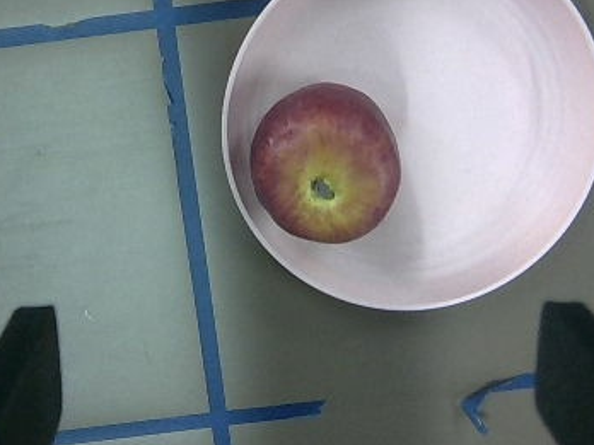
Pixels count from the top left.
Would the bowl @ x=473, y=52 be cut away before the middle if you cropped the photo bit by bit from its left side?
Answer: no
Moving the bowl @ x=473, y=52 the greatest distance sideways to touch a side border, which border, right or left, would it touch?
Answer: left
Which would take more wrapping paper to cover completely, the bowl @ x=473, y=52 or the apple?
Answer: the bowl
If you wanted to hide one of these under the other, which would go on top, the apple or the bowl @ x=473, y=52?
Answer: the bowl
